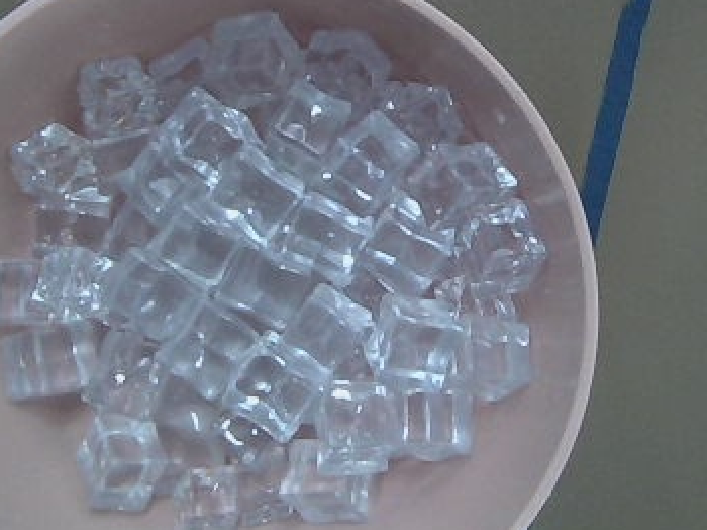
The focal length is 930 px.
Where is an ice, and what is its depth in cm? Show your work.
Position in the image: (120, 454)
Edge pixels: (117, 508), (124, 417)
Apparent span = sqrt((124 - 117)^2 + (508 - 417)^2) = 91 px
True span ≈ 2.9 cm
Distance from the camera = focal length * true span / apparent span = 930 * 2.9 / 91 = 29.6 cm
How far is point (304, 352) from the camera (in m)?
0.297
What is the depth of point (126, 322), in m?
0.299
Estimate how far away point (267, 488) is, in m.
0.312
